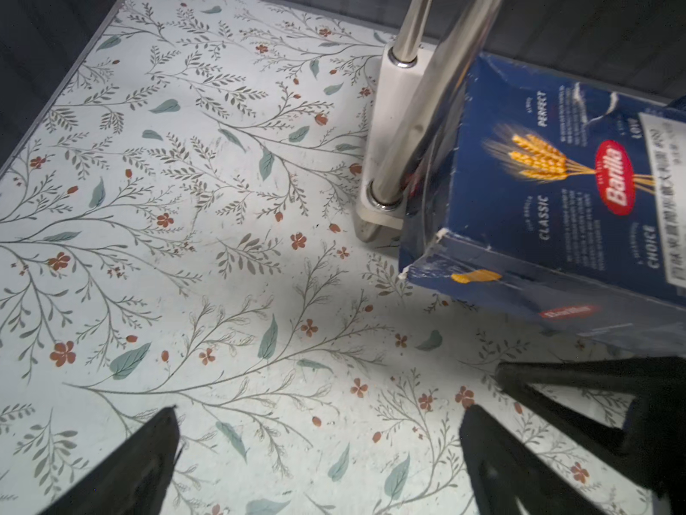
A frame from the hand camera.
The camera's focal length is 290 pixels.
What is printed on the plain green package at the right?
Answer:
It's dark blue, and reads Barilla.
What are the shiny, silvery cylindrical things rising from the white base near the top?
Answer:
They are metal poles or tubes fixed to a white base.
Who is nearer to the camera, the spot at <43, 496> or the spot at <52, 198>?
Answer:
The spot at <43, 496>
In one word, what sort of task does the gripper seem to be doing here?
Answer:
Grasping
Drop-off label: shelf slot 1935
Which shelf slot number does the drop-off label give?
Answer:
The label gives shelf slot 1935.
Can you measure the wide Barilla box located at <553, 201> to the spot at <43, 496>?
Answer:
37.2 cm
